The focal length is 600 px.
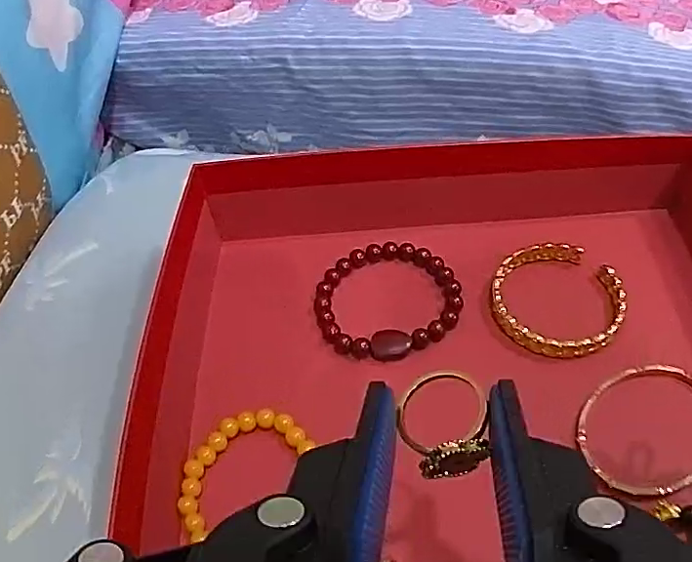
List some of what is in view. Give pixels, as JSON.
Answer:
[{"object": "thin gold ring", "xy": [439, 418]}]

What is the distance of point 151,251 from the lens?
30.0 cm

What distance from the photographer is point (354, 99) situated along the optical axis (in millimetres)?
365

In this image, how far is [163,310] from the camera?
0.718 feet

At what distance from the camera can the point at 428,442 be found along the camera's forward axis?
21.8 centimetres

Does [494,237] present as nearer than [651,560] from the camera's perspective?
No

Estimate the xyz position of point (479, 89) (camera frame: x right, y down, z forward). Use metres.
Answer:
(0.079, -0.116, 0.342)

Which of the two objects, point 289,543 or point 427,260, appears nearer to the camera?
point 289,543

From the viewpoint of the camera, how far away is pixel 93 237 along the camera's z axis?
31.1 cm

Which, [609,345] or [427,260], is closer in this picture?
[609,345]

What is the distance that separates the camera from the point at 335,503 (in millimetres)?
87

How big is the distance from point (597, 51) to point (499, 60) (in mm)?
61

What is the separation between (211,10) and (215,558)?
1.304 ft

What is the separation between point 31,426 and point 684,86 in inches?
15.52

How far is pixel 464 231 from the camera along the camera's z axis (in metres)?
0.280

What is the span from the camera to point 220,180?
0.873 ft

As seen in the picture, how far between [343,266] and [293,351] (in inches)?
1.80

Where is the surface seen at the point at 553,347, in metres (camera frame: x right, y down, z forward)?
(0.082, 0.027, 0.228)
